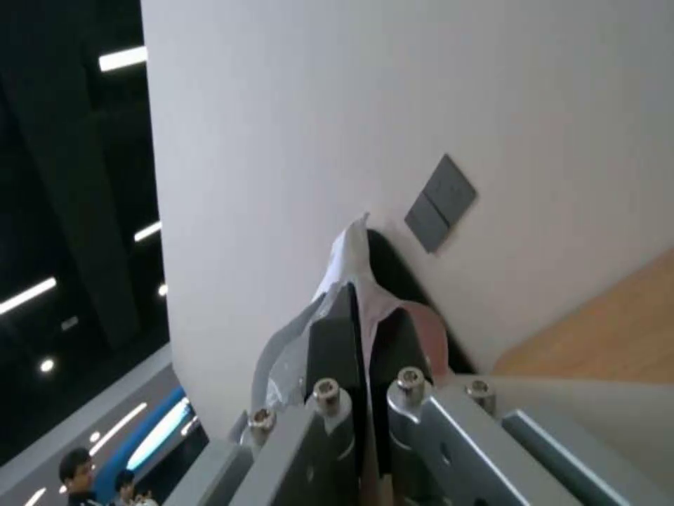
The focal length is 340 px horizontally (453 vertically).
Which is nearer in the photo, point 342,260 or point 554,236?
point 554,236

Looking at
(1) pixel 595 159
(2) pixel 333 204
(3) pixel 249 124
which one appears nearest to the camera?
(1) pixel 595 159

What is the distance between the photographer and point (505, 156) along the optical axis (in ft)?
2.027

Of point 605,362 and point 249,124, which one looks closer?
point 605,362

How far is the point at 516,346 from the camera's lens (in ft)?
2.343

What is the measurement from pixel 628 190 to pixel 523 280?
0.693 feet

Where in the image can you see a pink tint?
(354,267)

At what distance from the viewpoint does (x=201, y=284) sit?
2163 mm

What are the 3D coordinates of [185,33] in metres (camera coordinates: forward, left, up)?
(1.265, 0.575, 0.635)

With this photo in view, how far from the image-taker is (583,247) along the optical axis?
1.887ft

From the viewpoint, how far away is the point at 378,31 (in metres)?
0.712

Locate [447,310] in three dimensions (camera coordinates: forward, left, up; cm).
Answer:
(83.5, -27.0, -9.8)

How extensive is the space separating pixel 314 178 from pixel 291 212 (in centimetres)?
18.5

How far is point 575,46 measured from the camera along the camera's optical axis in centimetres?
49.3

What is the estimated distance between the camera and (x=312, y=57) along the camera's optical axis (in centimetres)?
86.4

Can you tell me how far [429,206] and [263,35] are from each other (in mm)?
604

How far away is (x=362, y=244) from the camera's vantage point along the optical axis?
863 mm

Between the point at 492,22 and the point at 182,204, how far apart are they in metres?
1.769
